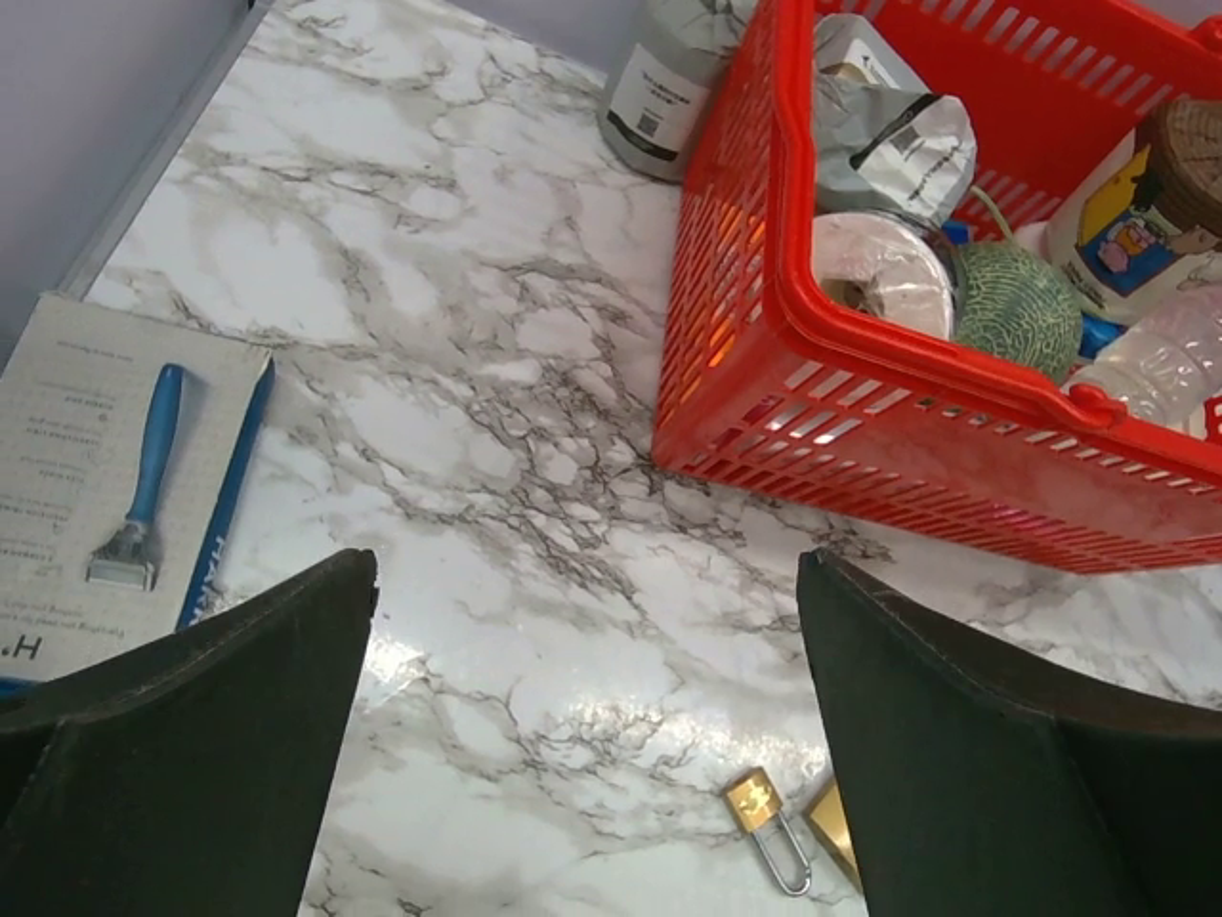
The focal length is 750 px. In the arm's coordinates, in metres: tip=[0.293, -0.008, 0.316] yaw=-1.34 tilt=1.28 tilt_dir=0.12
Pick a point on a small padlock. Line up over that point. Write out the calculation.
Small padlock: at (753, 797)
Going straight down, the gripper lands at: (420, 693)
Offset right in the picture: about 0.195 m
Offset up in the picture: about -0.056 m
Picture right, in the arm's axes = (cos(yaw), sin(yaw)) = (cos(-1.34), sin(-1.34)) = (0.229, -0.973)
Picture up, in the arm's axes = (-sin(yaw), cos(yaw)) = (0.973, 0.229)
Move = offset right * picture right + offset up * picture up = 0.195 * (0.229, -0.973) + (-0.056) * (0.973, 0.229) = (-0.010, -0.203) m
Goal = tip + move = (0.293, -0.008) + (-0.010, -0.203) = (0.283, -0.211) m
Length of the move = sqrt((-0.010)^2 + (-0.203)^2) = 0.203 m
Lined up to begin with (within 0.02 m)? 0.203 >= 0.02, so no
